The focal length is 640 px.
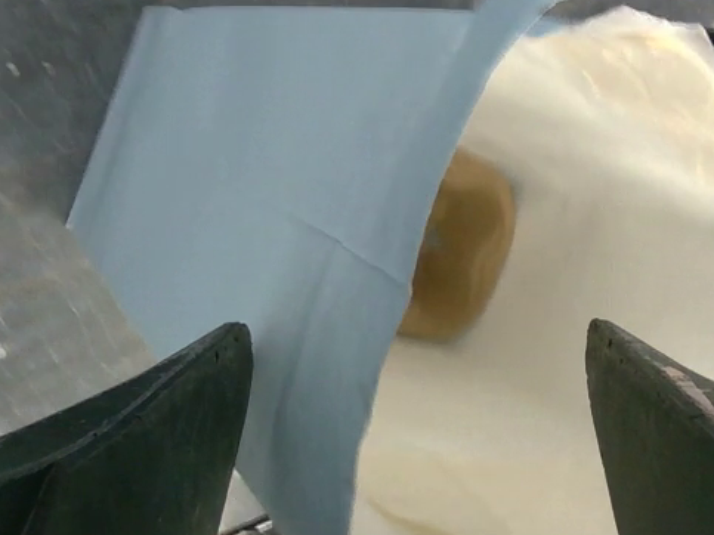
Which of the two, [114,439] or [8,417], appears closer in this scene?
[114,439]

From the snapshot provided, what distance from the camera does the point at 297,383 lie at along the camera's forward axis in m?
0.139

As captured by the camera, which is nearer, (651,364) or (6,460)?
(6,460)

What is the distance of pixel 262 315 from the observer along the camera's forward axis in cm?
15.6

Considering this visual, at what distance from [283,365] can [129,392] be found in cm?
4.5

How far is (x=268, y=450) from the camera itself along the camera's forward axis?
0.145 meters

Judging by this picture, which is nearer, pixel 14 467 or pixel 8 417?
pixel 14 467

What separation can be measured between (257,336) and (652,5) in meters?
0.485

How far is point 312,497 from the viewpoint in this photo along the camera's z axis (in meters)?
0.131

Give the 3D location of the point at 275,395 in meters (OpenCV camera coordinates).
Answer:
(-0.018, 0.028, 0.145)

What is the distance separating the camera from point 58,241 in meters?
0.320

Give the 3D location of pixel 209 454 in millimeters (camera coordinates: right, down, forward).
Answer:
(-26, 34, 120)

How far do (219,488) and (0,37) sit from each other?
0.796 feet

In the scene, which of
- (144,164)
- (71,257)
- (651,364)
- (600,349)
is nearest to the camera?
(651,364)

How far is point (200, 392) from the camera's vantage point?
0.116 m

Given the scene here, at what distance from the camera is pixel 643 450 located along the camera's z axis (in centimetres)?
10.4

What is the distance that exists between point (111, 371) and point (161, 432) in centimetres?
27.4

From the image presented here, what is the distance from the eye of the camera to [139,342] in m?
0.357

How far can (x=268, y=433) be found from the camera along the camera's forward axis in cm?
14.6

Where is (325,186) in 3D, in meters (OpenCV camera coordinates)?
(-0.007, -0.018, 0.147)

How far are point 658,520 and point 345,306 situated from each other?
6.9 cm

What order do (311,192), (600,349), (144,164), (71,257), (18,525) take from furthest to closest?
(71,257)
(144,164)
(311,192)
(600,349)
(18,525)

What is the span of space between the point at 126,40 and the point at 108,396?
25.1 cm
